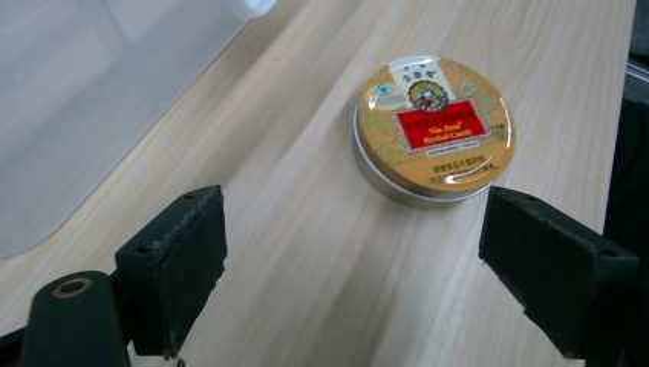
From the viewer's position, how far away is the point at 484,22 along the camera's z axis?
0.207m

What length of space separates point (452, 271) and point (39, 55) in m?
0.227

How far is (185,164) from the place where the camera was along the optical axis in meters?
0.152

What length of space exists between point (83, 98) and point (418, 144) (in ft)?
0.524

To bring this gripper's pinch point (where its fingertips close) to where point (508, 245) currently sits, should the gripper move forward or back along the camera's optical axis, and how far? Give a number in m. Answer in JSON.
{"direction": "back", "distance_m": 0.030}

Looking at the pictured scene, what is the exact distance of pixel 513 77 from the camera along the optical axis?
191mm

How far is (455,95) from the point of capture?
0.495ft

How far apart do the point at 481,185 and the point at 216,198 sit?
0.338 ft

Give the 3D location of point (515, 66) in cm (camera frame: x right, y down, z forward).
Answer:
(11.2, -6.9, 19.4)

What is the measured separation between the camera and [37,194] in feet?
0.459

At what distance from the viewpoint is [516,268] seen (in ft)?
0.268

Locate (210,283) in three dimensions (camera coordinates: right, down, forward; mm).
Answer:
(-29, 25, 83)

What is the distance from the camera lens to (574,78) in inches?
7.67

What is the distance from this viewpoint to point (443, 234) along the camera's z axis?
5.91 inches

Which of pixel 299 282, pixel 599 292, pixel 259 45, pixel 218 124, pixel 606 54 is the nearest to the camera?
pixel 599 292

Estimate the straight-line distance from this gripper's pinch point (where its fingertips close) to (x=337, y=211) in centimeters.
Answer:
3.7

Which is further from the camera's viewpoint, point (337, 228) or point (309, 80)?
point (309, 80)

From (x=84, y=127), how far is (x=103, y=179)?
0.098ft

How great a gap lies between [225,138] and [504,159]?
0.125 metres

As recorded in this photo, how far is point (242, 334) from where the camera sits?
127mm

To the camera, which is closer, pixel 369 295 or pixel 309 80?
pixel 369 295

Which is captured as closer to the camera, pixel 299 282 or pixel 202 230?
pixel 202 230

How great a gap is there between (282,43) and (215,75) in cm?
4.2

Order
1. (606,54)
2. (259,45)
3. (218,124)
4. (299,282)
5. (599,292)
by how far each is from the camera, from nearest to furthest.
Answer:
(599,292)
(299,282)
(218,124)
(259,45)
(606,54)

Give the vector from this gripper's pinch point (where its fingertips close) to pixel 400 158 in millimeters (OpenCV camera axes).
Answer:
(21, -18, 22)

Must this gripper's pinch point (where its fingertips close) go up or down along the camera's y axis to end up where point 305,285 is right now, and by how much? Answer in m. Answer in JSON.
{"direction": "down", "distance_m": 0.034}

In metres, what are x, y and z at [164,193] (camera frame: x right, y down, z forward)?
(-0.070, 0.004, 0.146)
